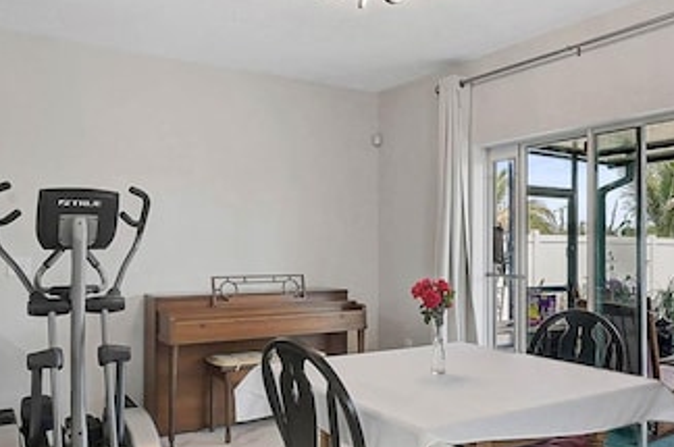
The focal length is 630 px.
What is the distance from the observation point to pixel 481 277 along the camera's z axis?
452 cm

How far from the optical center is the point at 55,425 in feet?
10.5

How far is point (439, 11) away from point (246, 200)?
2105 mm

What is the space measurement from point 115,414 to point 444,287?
1890 millimetres

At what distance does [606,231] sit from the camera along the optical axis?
12.3ft

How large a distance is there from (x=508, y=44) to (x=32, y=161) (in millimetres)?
3227

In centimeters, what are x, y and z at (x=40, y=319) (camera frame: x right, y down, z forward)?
(-192, 63, 428)

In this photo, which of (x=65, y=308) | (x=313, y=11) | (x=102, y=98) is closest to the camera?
(x=65, y=308)

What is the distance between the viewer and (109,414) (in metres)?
3.26

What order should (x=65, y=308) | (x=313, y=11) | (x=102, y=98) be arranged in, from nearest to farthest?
(x=65, y=308) < (x=313, y=11) < (x=102, y=98)

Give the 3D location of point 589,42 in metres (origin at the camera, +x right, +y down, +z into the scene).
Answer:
(1.50, -1.07, 3.71)

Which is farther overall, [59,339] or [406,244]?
[406,244]

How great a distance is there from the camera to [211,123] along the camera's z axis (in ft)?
16.0

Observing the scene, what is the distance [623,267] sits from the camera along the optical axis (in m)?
3.63

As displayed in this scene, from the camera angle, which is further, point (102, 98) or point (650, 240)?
point (102, 98)

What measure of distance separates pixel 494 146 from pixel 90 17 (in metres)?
2.75

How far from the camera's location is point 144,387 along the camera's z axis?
14.9 ft

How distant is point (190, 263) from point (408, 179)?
73.2 inches

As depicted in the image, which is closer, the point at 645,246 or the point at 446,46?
the point at 645,246

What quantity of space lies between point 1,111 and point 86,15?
2.82 feet

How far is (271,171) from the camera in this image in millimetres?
5127

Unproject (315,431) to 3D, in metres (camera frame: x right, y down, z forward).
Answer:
(-0.06, 0.63, 1.89)

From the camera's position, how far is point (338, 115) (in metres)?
5.44
